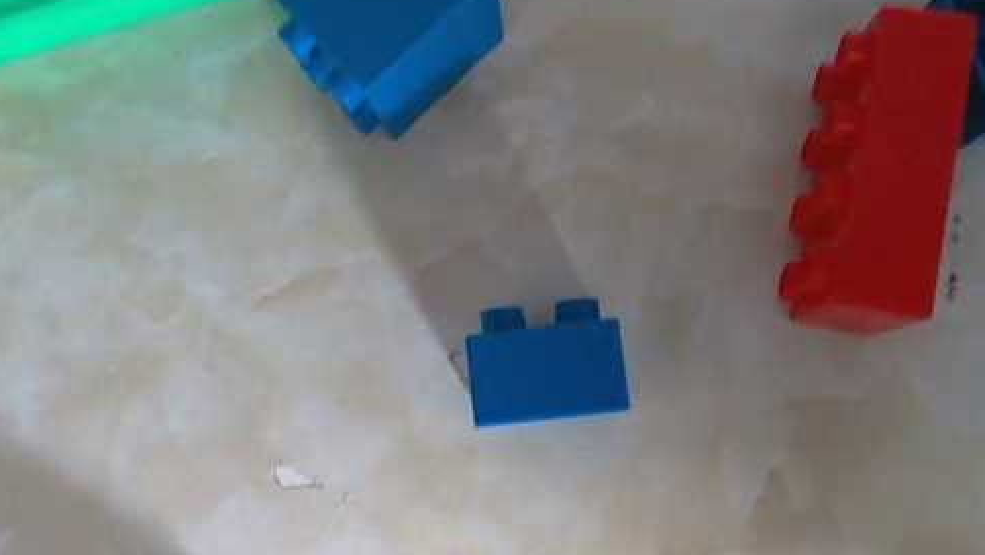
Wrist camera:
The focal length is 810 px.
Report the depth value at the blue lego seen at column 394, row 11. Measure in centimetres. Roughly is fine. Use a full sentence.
The estimated depth of the blue lego seen at column 394, row 11 from the camera is 17 centimetres.
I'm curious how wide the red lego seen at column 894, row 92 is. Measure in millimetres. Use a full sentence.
The red lego seen at column 894, row 92 is roughly 34 millimetres across.
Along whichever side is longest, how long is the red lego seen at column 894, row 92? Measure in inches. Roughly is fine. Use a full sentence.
A ruler laid along the red lego seen at column 894, row 92 would read about 3 inches.
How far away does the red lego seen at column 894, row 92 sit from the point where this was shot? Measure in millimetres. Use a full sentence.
The red lego seen at column 894, row 92 is at a depth of 162 millimetres.
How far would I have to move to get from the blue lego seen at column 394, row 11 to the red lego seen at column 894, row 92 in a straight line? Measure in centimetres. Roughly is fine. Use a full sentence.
The 3D distance between the blue lego seen at column 394, row 11 and the red lego seen at column 894, row 92 comes to 11 centimetres.
